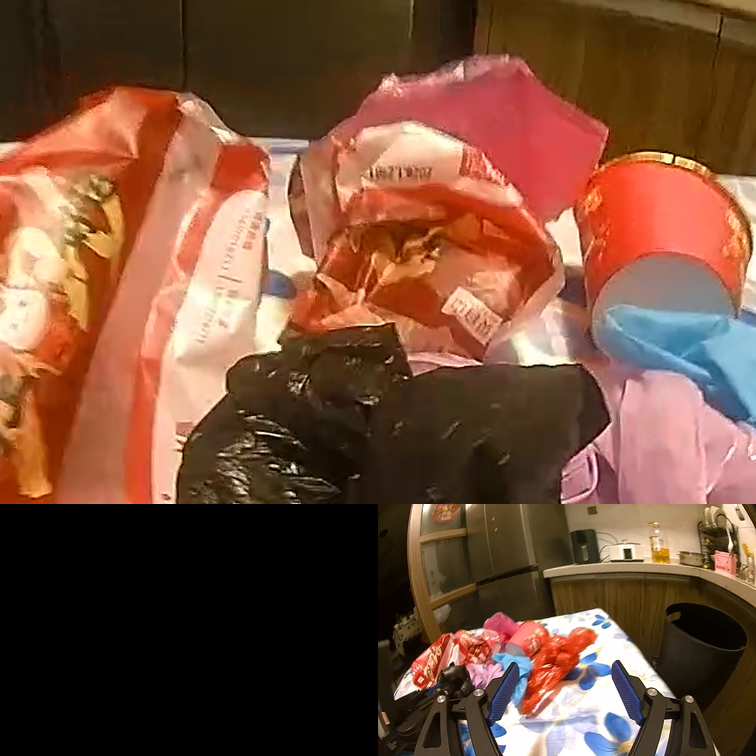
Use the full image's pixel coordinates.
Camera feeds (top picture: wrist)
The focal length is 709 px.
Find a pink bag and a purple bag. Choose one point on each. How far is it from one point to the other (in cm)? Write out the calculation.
Pink bag: at (476, 115), depth ≈ 25.6 cm
Purple bag: at (693, 503), depth ≈ 15.0 cm
Difference across the image ≈ 12.8 cm
Depth difference = 25.6 - 15.0 = 10.6 cm
Total distance = sqrt(difference across the image^2 + depth difference^2) = sqrt(12.8^2 + 10.6^2) = 16.6 cm
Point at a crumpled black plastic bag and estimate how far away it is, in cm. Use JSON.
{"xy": [373, 457], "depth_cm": 10.6}
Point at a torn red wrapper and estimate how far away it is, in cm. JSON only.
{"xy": [430, 262], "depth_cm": 21.2}
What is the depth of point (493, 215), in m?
0.211
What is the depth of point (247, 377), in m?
0.128
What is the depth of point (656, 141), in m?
0.837
